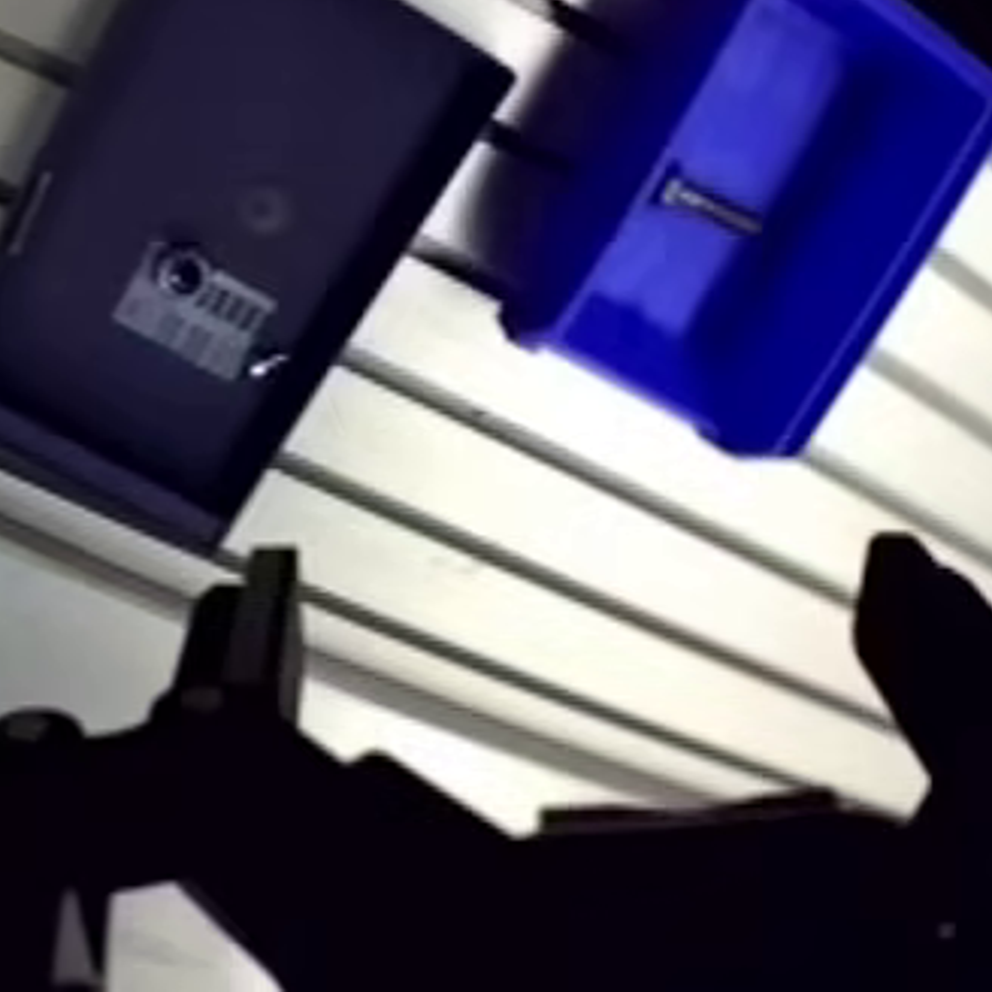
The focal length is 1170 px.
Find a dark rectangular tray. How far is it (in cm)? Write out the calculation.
Location: (282, 95)
Edges: (45, 138), (356, 325)
Size in pixels = √((356 − 45)² + (325 − 138)²) = 363 px
Actual size ≈ 12.8 cm
Depth = focal length × actual size ÷ size in pixels = 1170 × 12.8 ÷ 363 = 41.3 cm
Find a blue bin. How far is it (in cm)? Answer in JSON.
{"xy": [899, 264], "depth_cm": 36.1}
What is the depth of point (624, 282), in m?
0.429
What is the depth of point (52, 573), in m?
0.455
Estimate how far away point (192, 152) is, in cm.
39.8
